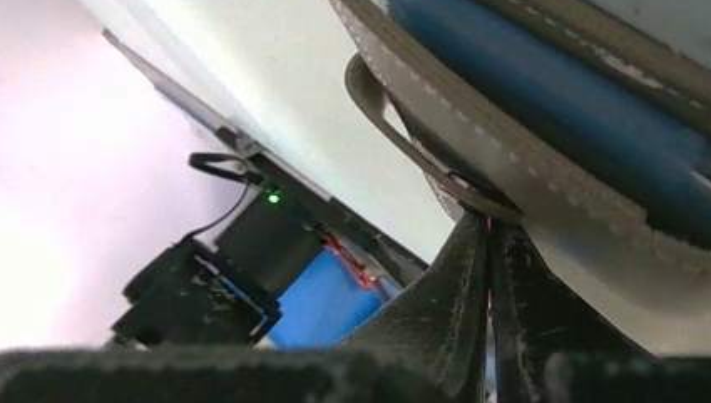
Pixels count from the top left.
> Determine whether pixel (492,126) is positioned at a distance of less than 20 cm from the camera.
yes
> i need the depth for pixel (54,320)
83.4 cm
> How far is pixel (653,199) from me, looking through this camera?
8.6 cm
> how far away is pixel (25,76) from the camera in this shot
70.3 cm
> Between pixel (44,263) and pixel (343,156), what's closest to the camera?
pixel (343,156)
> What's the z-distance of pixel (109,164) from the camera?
79.3 cm
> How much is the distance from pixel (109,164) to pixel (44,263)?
11.6 cm
